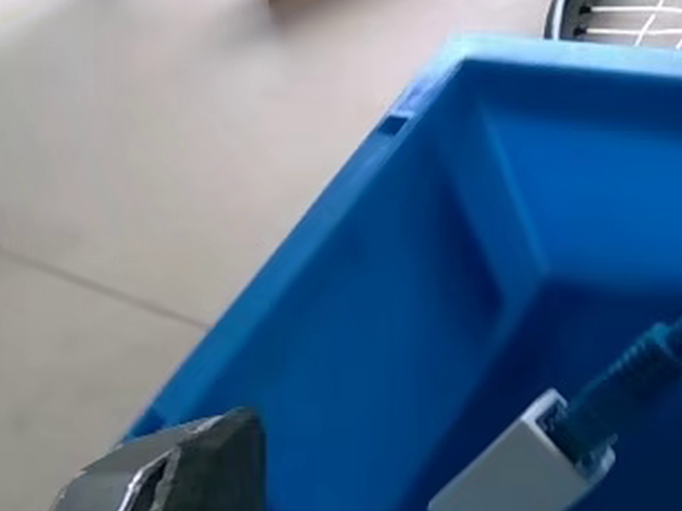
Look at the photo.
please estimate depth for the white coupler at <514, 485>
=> The camera sees the white coupler at <514, 485> at a depth of 0.184m.
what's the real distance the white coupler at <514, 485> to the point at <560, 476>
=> Straight-line distance, the white coupler at <514, 485> to the point at <560, 476>: 0.012m.
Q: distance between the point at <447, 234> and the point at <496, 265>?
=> As the crow flies, the point at <447, 234> to the point at <496, 265> is 0.024m.
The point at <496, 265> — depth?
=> The point at <496, 265> is at a depth of 0.244m.
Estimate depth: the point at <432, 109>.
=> The distance from the camera to the point at <432, 109> is 0.217m.
